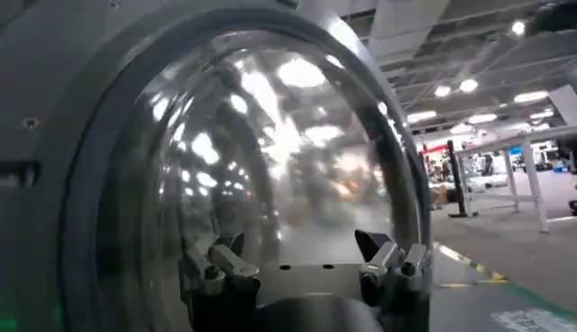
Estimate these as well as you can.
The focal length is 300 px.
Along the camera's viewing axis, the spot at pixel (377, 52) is 6.84m out.
